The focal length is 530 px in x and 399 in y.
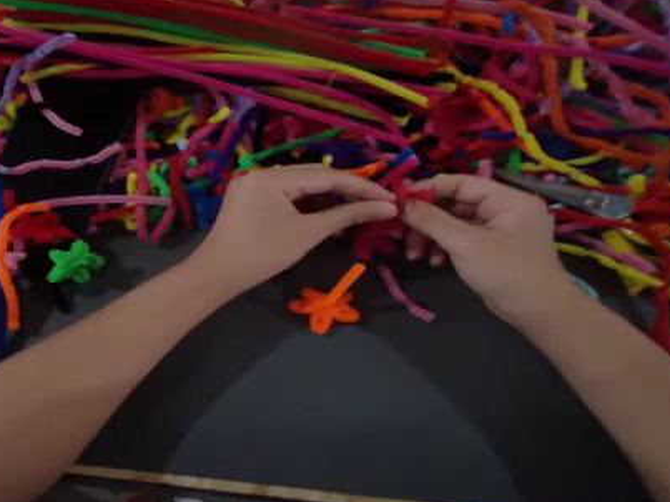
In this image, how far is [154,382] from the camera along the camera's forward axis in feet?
0.942

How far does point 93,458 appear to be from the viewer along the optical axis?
25.1cm

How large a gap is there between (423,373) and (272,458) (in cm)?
11.0

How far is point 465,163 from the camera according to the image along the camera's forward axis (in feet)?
1.390

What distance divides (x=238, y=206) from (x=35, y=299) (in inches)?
6.08

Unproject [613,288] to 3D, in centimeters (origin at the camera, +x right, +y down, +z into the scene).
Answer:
(17.7, 3.6, 38.9)

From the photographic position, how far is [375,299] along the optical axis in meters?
0.344

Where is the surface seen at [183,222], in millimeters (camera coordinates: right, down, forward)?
(-104, -26, 353)

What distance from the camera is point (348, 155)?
0.394 m

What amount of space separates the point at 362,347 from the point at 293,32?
28.3cm

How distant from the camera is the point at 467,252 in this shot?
32.0 cm

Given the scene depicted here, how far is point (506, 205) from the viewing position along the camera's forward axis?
0.329 m

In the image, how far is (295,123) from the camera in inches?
15.88

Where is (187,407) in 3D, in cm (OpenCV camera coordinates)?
(-8.3, 11.8, 27.9)

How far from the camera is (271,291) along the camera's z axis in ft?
1.105
